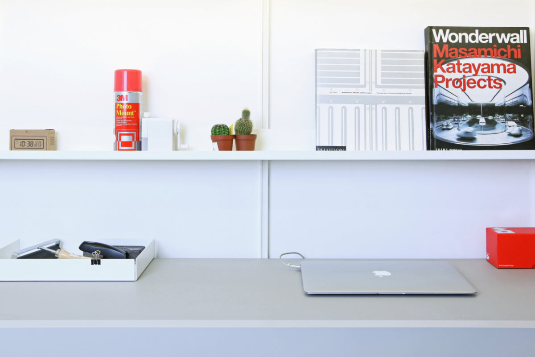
[INFO] depth reading for the silver laptop: 1.30 metres
[INFO] range the small cactus in pot at (244, 132) to the silver laptop at (382, 277): 0.44 metres
[INFO] depth to the aerosol spray can: 1.41 metres
[INFO] camera-to-point at (50, 110) distance: 1.47 metres
[INFO] the small cactus in pot at (244, 132) depth: 1.40 metres
[INFO] depth of the black office tool in tray at (103, 250): 1.36 metres
[INFO] measured depth of the point at (421, 32): 1.49 metres
